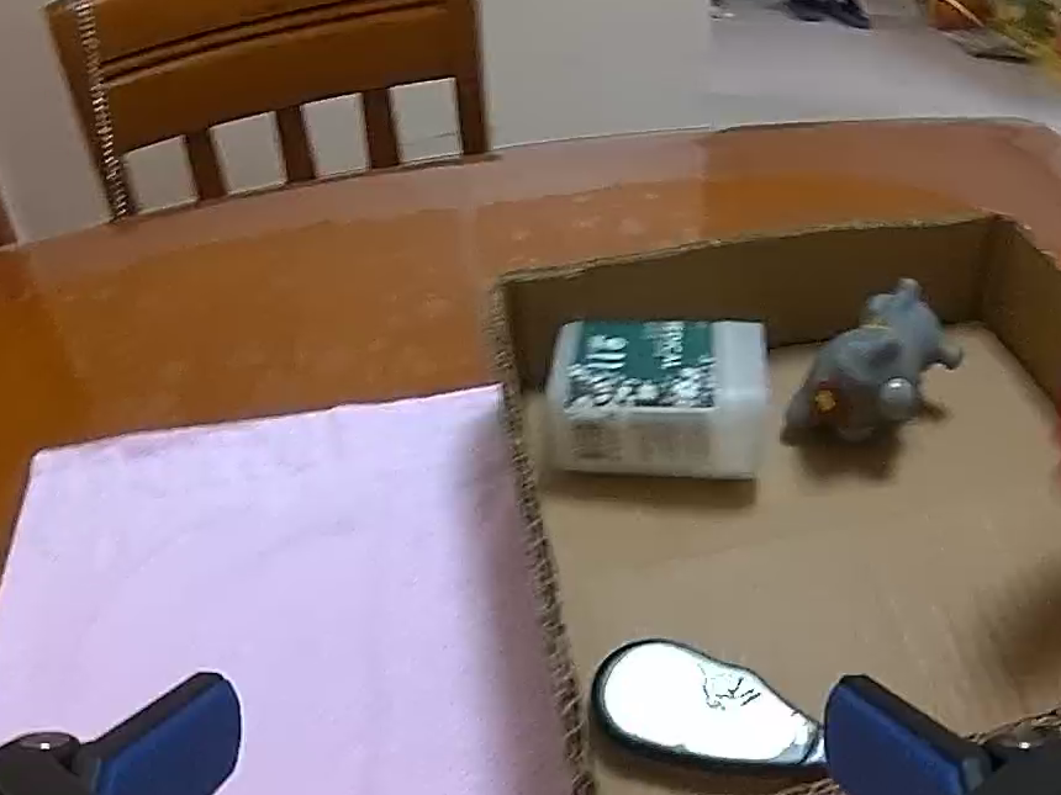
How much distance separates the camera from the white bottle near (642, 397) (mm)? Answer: about 333 millimeters
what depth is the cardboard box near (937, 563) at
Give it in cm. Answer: about 31.8 centimeters
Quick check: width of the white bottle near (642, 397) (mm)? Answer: about 82 millimeters
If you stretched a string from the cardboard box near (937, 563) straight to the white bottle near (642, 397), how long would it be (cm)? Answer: about 12.8 centimeters
